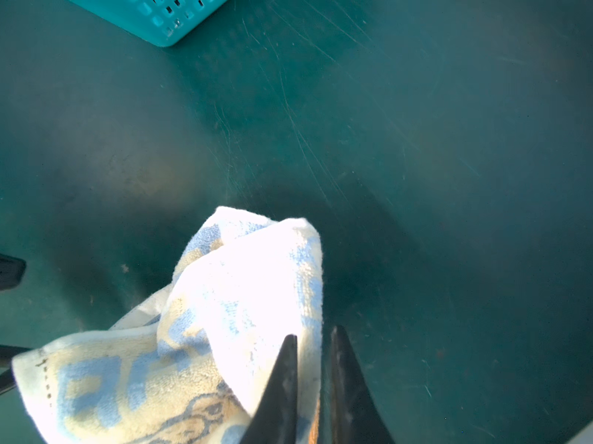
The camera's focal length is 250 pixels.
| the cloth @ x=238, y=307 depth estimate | 13.5 centimeters. |
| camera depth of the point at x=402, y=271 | 17.0 centimeters. |
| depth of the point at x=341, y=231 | 17.9 centimeters. |
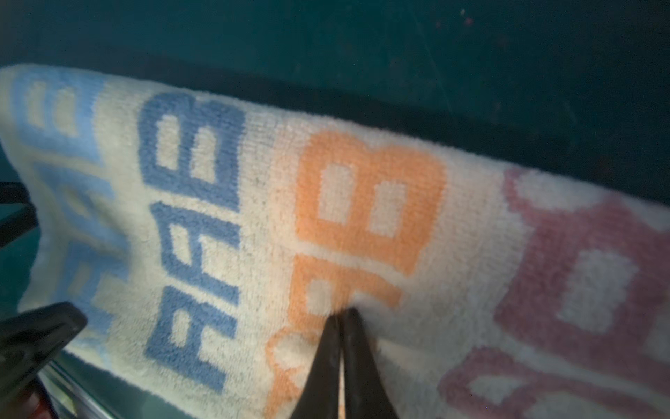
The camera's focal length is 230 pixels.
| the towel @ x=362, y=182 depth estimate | 6.9 centimeters. |
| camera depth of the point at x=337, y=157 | 6.9 centimeters. |
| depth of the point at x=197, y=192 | 8.5 centimeters. |
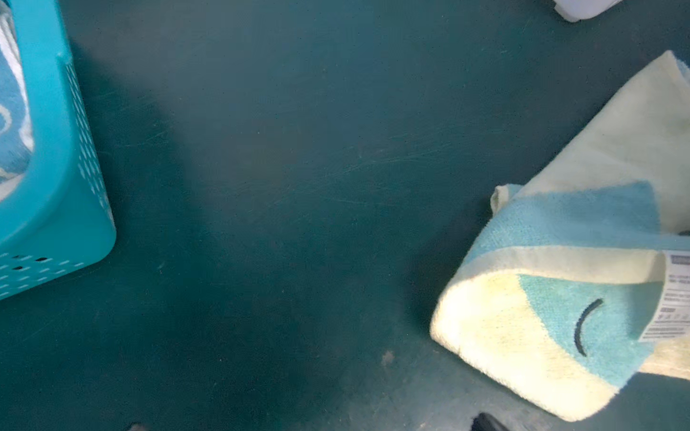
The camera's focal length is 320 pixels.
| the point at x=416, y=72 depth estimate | 25.8 centimeters. |
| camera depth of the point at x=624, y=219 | 22.4 centimeters. |
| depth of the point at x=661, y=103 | 26.1 centimeters. |
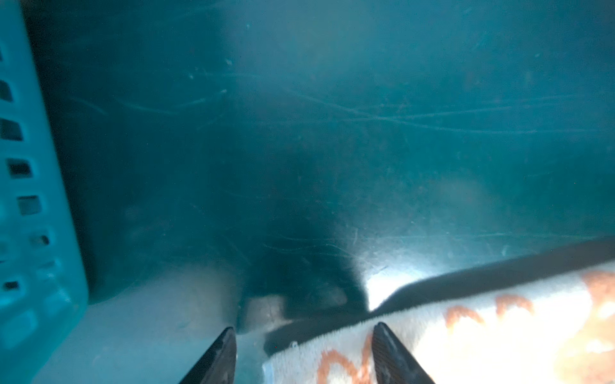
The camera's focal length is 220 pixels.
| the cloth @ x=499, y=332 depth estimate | 10.3 centimeters. |
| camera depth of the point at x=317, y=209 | 9.1 centimeters. |
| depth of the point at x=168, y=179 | 8.7 centimeters. |
